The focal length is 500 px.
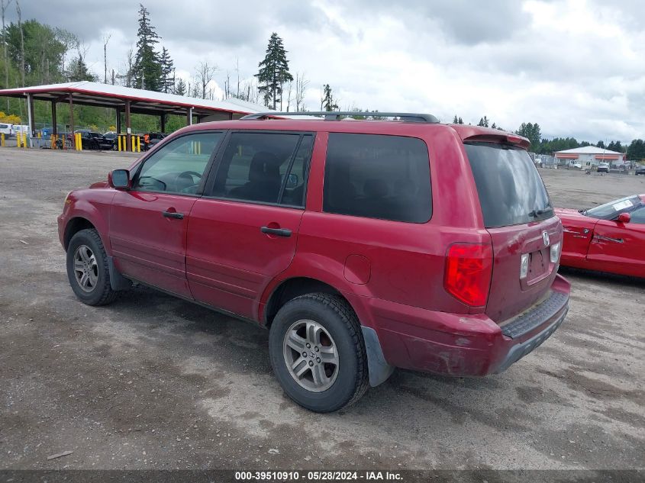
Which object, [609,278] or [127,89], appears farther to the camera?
[127,89]

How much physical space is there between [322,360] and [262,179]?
133 centimetres

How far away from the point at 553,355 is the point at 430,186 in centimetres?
248

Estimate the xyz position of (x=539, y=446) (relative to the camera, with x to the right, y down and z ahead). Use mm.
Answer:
(1289, 1221, 2971)

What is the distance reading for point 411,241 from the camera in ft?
8.94

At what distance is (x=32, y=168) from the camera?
18188 mm

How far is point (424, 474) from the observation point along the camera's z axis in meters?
2.64

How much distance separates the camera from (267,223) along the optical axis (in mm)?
3328

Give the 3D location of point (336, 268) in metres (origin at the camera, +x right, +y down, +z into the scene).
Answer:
(0.08, 0.16, 2.99)

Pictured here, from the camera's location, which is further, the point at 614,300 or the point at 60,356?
the point at 614,300

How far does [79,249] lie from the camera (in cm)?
492

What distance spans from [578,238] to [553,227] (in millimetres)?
3808

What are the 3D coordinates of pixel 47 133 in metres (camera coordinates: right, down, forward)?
(-21.20, -8.30, 38.53)

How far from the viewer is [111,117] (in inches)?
2911

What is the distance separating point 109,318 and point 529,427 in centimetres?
363

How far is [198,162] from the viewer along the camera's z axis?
407cm

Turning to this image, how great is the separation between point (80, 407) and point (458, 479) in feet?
7.47

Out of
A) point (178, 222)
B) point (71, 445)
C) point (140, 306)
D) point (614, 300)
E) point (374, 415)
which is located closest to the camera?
point (71, 445)

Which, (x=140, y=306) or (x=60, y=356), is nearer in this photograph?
(x=60, y=356)

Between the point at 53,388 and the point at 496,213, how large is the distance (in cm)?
304

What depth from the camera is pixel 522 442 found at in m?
3.00

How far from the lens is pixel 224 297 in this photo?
146 inches

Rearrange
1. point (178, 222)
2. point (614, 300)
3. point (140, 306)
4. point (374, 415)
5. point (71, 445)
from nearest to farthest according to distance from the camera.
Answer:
point (71, 445)
point (374, 415)
point (178, 222)
point (140, 306)
point (614, 300)
